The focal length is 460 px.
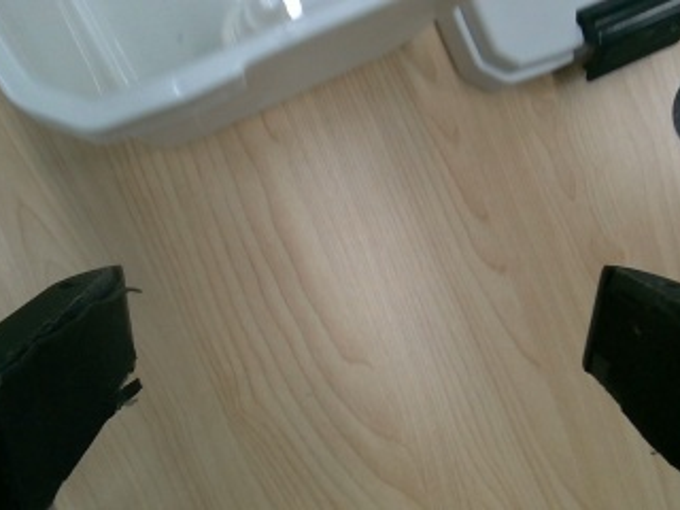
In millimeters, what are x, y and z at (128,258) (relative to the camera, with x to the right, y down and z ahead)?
(-107, 2, 229)

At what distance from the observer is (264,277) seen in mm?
245

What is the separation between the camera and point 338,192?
250 mm

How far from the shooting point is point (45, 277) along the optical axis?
8.73 inches

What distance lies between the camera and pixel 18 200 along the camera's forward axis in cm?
21.6

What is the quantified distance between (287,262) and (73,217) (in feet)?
0.358

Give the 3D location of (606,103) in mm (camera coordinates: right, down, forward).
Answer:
(159, -91, 281)

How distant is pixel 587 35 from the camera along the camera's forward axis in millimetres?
242

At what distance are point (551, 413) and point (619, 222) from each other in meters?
0.126

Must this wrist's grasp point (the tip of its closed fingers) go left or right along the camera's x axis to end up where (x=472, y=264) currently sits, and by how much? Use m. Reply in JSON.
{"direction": "right", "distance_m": 0.073}

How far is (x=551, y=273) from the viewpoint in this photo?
0.284 metres

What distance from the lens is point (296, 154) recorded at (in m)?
0.243

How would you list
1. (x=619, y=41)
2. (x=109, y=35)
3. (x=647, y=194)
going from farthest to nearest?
(x=647, y=194)
(x=619, y=41)
(x=109, y=35)

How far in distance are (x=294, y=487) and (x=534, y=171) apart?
22.9 cm

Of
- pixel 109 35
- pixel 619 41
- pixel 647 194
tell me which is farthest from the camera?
pixel 647 194

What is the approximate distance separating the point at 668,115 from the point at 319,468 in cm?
29.9

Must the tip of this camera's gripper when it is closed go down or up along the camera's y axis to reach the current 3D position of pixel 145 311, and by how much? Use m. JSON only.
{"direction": "down", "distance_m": 0.023}

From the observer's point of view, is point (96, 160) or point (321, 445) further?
point (321, 445)

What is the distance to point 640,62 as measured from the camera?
0.283m

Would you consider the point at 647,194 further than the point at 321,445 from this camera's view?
Yes

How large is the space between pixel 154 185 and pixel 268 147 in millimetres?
61

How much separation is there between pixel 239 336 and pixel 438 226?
12.7cm

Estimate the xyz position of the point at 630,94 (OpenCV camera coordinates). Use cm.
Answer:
(17.4, -9.7, 28.4)

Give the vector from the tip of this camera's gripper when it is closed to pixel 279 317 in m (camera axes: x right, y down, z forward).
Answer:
(-0.037, 0.028, 0.137)

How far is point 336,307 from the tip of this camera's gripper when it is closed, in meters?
0.145

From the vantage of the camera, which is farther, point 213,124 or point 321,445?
point 321,445

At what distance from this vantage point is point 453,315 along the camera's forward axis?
27.2 cm
